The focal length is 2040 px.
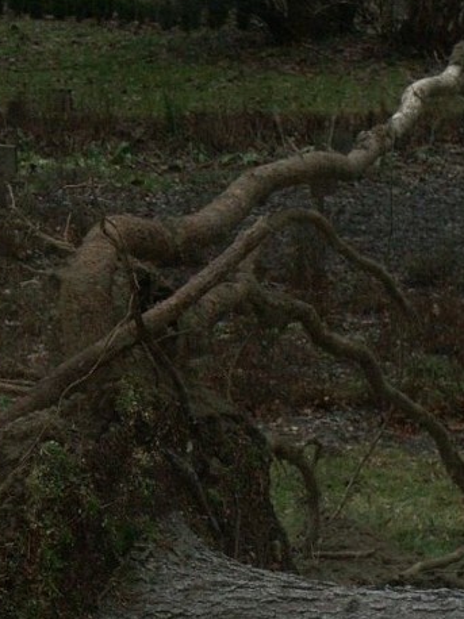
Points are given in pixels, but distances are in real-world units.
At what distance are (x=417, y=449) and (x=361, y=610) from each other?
158 inches

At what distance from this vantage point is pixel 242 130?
14.7 meters

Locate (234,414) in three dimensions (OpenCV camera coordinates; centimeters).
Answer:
(1, 27, 529)

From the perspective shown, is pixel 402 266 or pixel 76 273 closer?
pixel 76 273

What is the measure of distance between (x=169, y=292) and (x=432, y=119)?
10.7 meters

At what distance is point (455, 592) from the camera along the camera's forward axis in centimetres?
467

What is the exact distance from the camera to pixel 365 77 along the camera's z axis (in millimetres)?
18433

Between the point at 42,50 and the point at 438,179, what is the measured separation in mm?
7399

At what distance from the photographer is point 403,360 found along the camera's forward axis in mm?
9126

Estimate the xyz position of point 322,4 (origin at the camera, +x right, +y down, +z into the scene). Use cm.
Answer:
(88, -298, 1991)

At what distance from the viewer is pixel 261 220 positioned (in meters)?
5.25

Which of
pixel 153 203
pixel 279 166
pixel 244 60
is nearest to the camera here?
pixel 279 166

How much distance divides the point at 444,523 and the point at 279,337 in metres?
2.70

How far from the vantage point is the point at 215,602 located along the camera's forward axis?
459 cm

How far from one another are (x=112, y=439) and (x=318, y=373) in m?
4.74

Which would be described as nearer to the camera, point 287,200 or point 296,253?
point 296,253

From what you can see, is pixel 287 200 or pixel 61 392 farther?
pixel 287 200

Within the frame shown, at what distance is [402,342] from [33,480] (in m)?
4.98

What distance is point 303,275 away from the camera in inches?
421

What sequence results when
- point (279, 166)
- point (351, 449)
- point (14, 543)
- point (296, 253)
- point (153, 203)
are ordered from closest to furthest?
point (14, 543)
point (279, 166)
point (351, 449)
point (296, 253)
point (153, 203)

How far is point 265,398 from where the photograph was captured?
8.99m

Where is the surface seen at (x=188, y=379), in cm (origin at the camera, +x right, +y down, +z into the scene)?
(-11, 18, 526)

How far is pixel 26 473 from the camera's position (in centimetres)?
456
